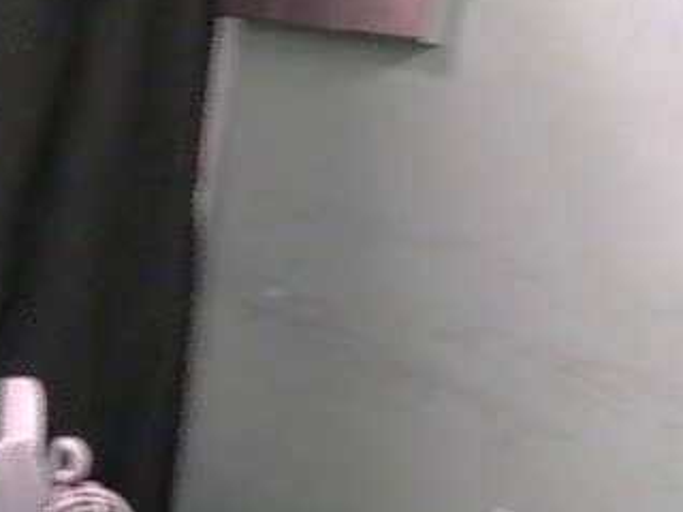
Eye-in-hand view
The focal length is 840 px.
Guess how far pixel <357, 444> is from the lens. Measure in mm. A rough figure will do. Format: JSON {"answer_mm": 916}
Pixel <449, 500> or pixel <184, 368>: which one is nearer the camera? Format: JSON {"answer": "pixel <449, 500>"}
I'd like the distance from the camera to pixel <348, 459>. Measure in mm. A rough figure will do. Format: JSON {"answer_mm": 922}
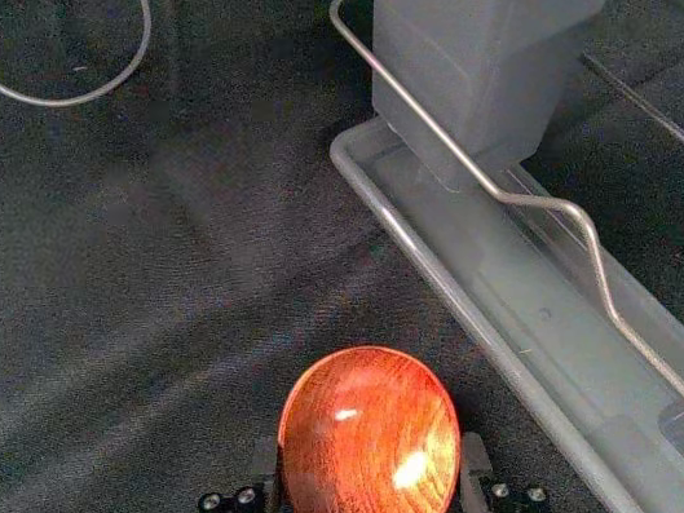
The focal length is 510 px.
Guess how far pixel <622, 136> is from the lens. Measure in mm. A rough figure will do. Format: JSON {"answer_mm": 256}
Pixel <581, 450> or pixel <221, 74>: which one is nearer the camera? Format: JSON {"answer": "pixel <581, 450>"}
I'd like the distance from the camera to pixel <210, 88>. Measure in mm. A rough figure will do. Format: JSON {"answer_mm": 278}
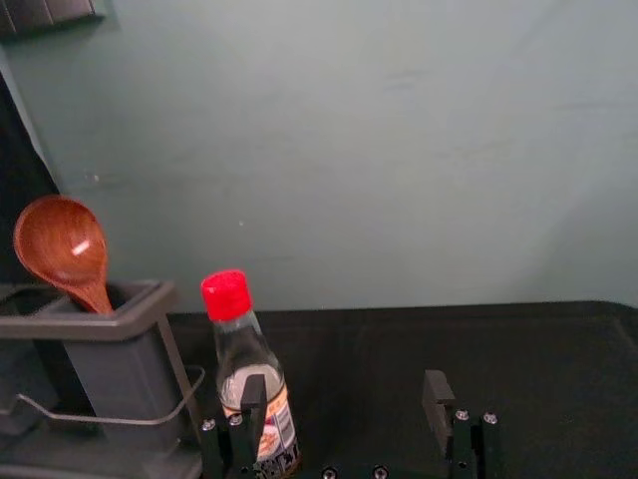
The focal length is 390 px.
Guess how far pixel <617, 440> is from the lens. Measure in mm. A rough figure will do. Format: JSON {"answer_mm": 309}
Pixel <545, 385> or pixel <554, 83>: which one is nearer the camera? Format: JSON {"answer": "pixel <545, 385>"}
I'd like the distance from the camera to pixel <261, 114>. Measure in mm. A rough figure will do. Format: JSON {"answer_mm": 760}
